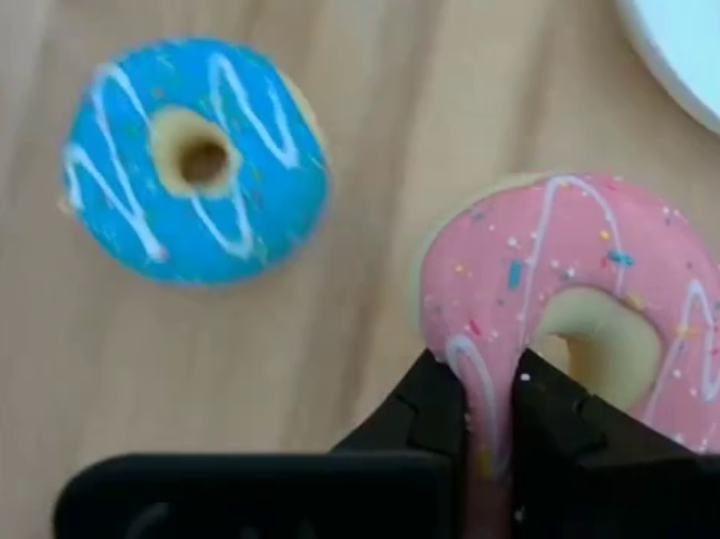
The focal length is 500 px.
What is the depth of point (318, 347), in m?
0.19
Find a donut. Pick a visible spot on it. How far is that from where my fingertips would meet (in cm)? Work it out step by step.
Where the fingertips would meet: at (475, 350), depth ≈ 10.9 cm
Donut: at (197, 174), depth ≈ 17.2 cm
Forward = object depth - fingertip depth = 17.2 - 10.9 = 6.3 cm
Right of the fingertips ≈ -9.1 cm
Down from the fingertips ≈ -5.1 cm
Distance = sqrt(forward^2 + right^2 + down^2) = sqrt(6.3^2 + (-9.1)^2 + (-5.1)^2) = 12.2 cm
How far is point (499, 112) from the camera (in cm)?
19.8
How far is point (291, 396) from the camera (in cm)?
18.4
